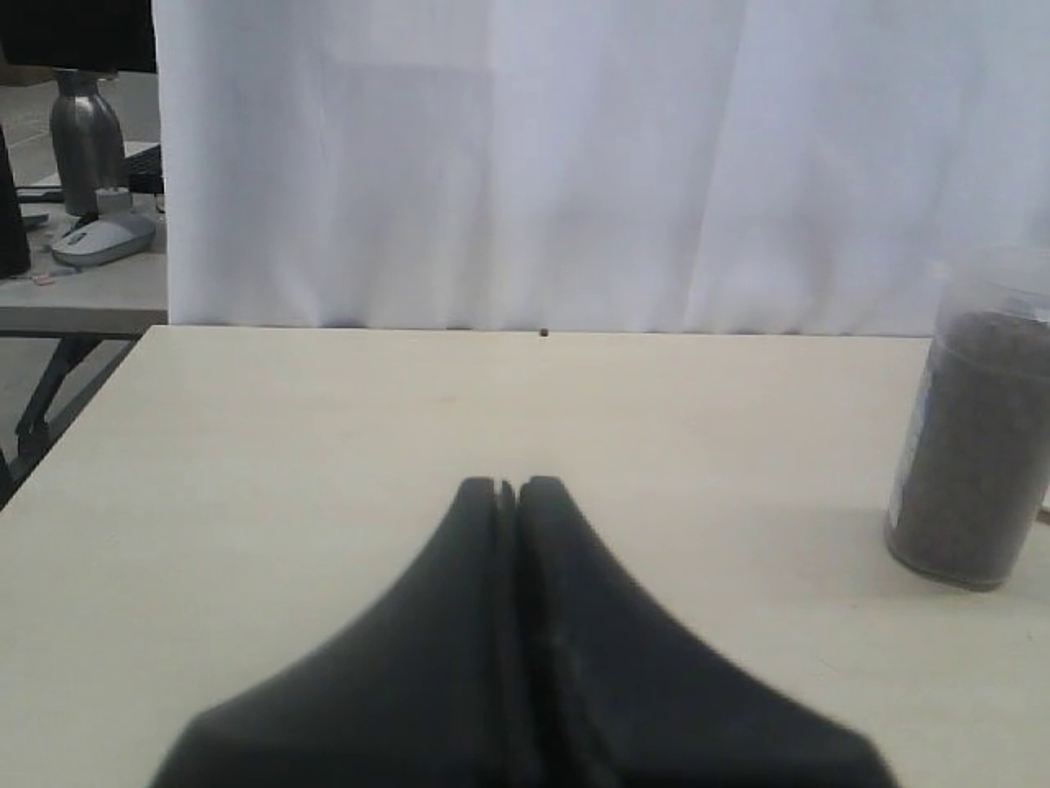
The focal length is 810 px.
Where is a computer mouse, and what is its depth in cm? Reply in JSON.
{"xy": [100, 242], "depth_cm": 81.5}
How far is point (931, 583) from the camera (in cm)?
42.9
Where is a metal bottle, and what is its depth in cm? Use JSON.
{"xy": [87, 125], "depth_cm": 90.4}
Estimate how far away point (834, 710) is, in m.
0.353
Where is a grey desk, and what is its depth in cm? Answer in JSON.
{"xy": [84, 296], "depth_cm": 74.1}
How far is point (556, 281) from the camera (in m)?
0.673
